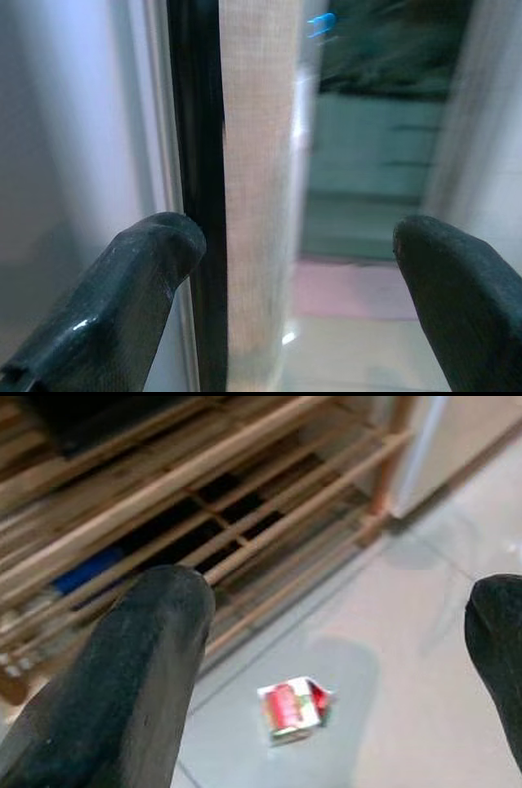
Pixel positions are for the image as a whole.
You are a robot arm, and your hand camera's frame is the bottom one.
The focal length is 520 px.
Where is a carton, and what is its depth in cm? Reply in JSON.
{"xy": [291, 709], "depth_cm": 72.5}
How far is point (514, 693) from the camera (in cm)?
8.4
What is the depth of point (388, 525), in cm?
96.0
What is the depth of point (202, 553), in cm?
61.5
